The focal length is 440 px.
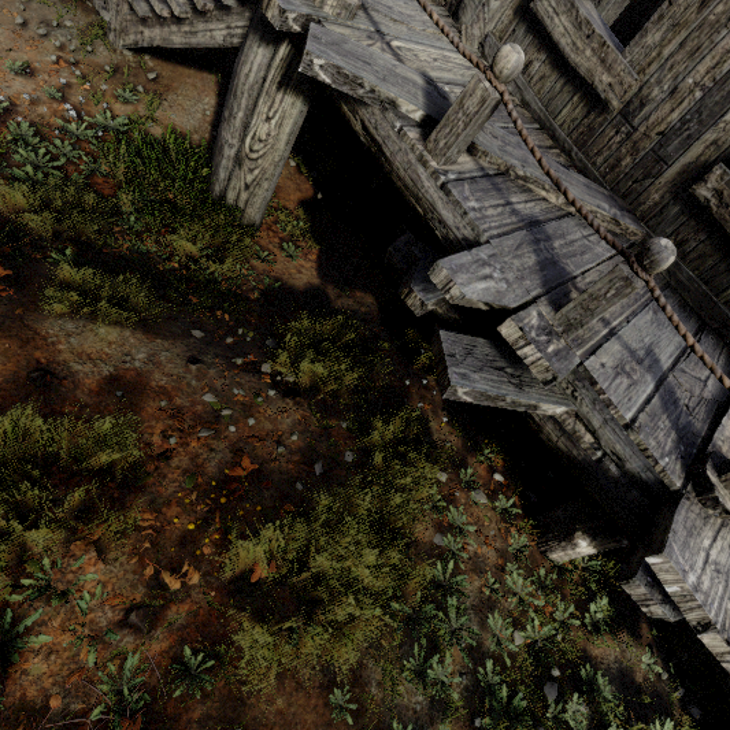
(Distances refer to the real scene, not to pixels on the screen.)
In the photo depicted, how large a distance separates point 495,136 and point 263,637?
3968 mm

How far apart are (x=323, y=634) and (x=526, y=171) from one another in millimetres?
3697

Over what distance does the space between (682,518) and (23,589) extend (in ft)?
11.9

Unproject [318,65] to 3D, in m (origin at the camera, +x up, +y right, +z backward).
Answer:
(2.03, -0.30, -3.05)

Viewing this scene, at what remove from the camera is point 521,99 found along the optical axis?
15.3 feet

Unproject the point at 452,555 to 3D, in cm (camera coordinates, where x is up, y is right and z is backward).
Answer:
(-145, 67, -326)

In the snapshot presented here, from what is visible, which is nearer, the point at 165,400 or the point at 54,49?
the point at 165,400

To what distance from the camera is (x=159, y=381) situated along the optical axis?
3153 mm

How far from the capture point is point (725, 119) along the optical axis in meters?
3.68

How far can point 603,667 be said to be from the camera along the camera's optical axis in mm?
3355

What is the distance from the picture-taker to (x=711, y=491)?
2.65 m

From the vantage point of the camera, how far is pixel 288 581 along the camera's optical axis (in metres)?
2.59

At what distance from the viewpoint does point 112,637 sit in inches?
85.9

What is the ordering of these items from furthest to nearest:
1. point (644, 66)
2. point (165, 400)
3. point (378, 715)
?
point (644, 66) → point (165, 400) → point (378, 715)

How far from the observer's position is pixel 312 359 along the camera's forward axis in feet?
12.1

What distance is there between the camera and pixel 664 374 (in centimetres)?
333

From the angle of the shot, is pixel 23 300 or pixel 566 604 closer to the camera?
pixel 23 300

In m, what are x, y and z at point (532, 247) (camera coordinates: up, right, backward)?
(0.88, 1.26, -3.25)

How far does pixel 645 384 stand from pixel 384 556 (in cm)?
226

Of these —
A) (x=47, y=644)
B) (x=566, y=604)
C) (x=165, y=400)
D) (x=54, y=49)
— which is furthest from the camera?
(x=54, y=49)

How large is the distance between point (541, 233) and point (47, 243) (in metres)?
4.14

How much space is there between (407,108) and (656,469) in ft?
10.1

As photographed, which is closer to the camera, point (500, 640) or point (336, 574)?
point (336, 574)
